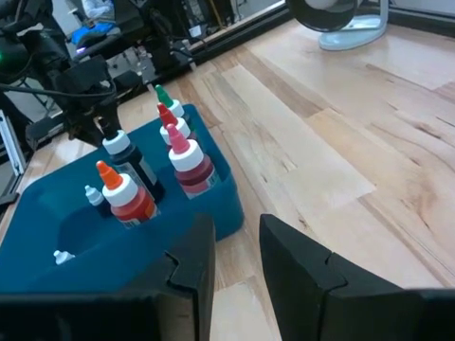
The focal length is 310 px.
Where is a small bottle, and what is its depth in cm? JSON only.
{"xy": [134, 208], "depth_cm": 26.3}
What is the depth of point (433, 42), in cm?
40.8
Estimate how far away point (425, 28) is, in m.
0.43
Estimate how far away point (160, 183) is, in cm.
39.0
